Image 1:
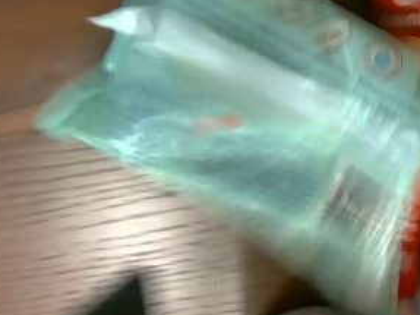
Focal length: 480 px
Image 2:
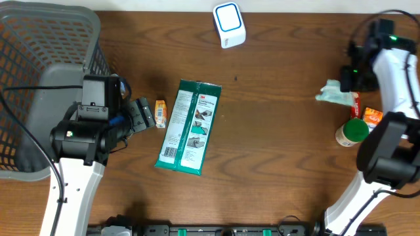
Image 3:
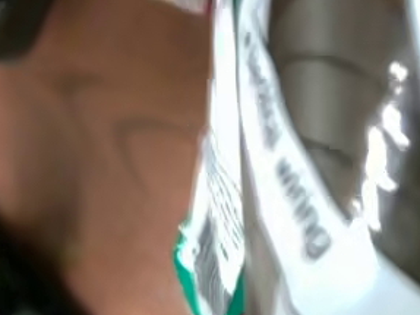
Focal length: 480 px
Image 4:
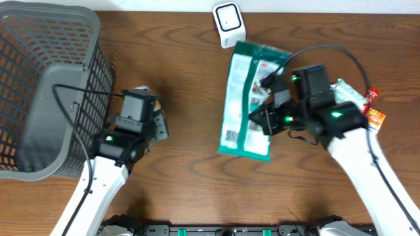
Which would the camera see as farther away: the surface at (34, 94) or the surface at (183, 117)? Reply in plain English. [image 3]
Between the surface at (34, 94) and the surface at (183, 117), the object deeper in the scene is the surface at (34, 94).
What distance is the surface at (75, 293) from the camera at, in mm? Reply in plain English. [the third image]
Relative to the camera, the surface at (75, 293) sits at a depth of 460 millimeters.
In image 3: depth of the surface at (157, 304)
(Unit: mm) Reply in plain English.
From where the picture was taken, the surface at (157, 304) is about 400 millimeters away.
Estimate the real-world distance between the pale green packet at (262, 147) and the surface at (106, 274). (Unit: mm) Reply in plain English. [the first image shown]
The distance separating the pale green packet at (262, 147) and the surface at (106, 274) is roughly 99 millimeters.
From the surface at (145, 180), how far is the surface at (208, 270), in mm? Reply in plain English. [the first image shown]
The distance of the surface at (145, 180) from the surface at (208, 270) is about 48 millimeters.
